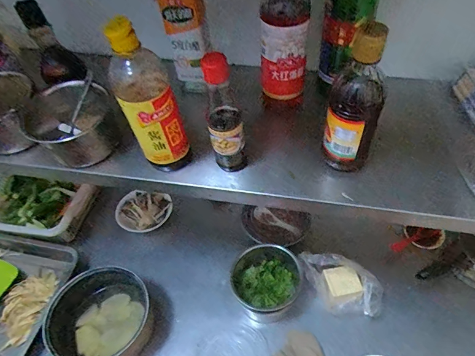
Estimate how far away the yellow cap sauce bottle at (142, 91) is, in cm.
45.1
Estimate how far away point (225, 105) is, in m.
0.440
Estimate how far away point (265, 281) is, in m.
0.727
